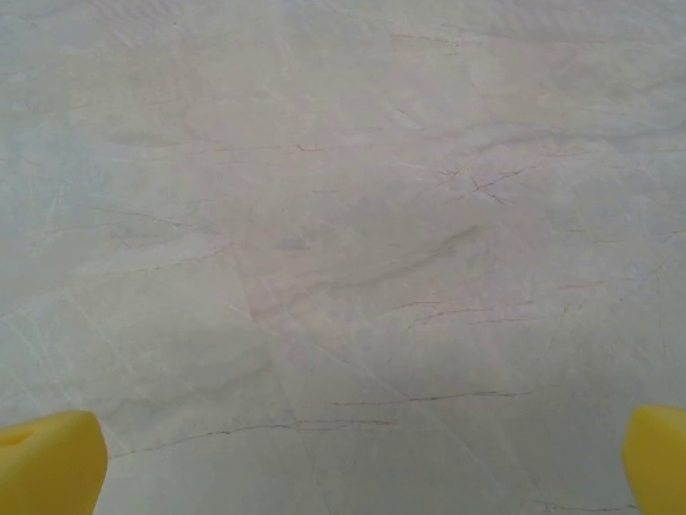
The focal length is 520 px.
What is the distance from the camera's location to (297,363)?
0.18 metres

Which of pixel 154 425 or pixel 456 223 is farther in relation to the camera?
pixel 456 223

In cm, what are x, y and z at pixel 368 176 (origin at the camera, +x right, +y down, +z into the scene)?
(1.2, -3.7, 23.4)

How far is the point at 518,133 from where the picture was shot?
0.24m

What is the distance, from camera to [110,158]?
264 millimetres

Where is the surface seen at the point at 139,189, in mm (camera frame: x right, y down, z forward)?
(-96, -32, 246)

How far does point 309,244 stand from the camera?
21.4 centimetres

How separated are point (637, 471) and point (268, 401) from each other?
0.11 m

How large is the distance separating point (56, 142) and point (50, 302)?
0.11m

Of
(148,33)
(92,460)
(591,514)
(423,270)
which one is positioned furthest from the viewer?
(148,33)

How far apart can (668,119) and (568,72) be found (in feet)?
0.18

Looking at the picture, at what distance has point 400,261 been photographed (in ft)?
0.67

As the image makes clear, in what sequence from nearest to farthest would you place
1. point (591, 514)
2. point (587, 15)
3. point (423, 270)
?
point (591, 514) → point (423, 270) → point (587, 15)

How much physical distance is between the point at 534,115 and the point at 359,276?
12.3 cm

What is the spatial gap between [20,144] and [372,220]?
7.94 inches

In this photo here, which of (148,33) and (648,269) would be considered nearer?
(648,269)

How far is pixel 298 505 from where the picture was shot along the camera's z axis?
0.504ft

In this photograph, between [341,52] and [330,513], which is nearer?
[330,513]

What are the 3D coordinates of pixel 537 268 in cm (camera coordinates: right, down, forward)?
(7.3, 0.4, 19.4)

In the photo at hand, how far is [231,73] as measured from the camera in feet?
0.98

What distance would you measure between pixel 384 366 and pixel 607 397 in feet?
0.23

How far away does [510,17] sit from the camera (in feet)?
1.00

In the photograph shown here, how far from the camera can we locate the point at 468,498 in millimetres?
149
